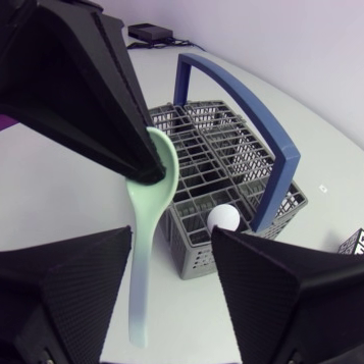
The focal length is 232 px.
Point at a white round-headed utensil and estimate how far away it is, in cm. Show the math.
Position in the image: (221, 216)
Edges: (207, 219), (239, 216)
Apparent span = √((239 - 207)² + (219 - 216)²) = 32 px
Physical span ≈ 2.7 cm
Distance = focal length × physical span / apparent span = 232 × 2.7 / 32 = 19.6 cm
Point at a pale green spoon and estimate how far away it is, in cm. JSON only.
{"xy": [146, 220], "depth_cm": 10.1}
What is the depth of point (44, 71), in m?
0.075
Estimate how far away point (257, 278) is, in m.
0.068
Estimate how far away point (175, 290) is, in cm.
27.4
